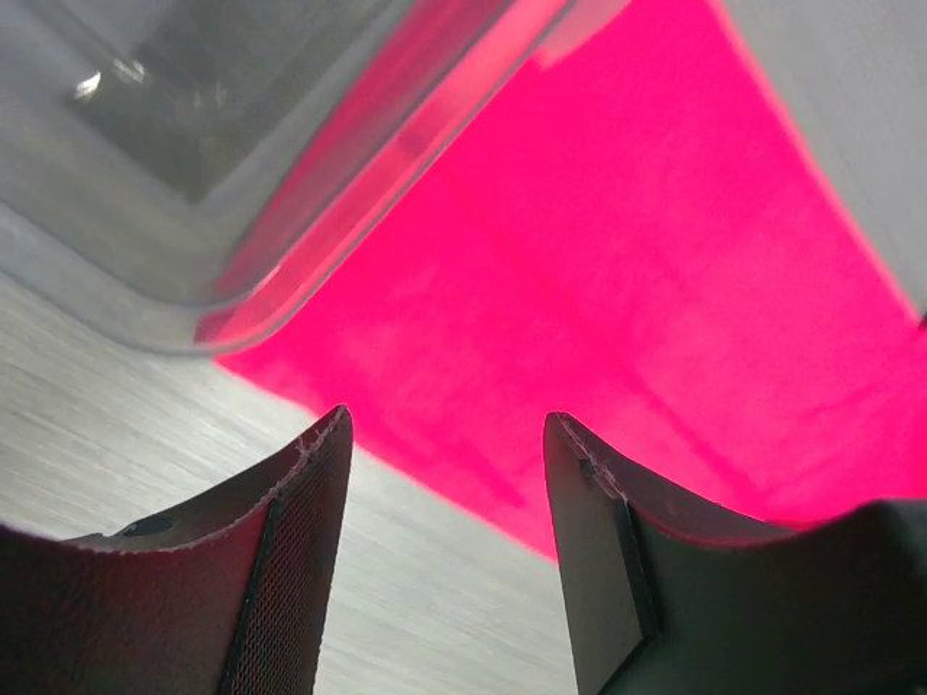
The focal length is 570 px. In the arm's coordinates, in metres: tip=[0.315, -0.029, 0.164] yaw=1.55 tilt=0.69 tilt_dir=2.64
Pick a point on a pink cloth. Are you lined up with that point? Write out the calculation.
Pink cloth: at (626, 254)
Where the gripper would land if lowered straight down: (345, 310)
Error right in the image ≈ 0.167 m
Error up in the image ≈ 0.022 m
Image right, in the arm's axes = (cos(yaw), sin(yaw)) = (cos(1.55), sin(1.55)) = (0.021, 1.000)
Image up, in the arm's axes = (-sin(yaw), cos(yaw)) = (-1.000, 0.021)
Move = error right × image right + error up × image up = 0.167 × (0.021, 1.000) + 0.022 × (-1.000, 0.021) = (-0.018, 0.167) m
New position = tip + move = (0.315, -0.029) + (-0.018, 0.167) = (0.297, 0.138) m
Length of the move = √((-0.018)² + 0.167²) = 0.168 m
Lined up (within 0.02 m)? 0.168 ≥ 0.02, so no
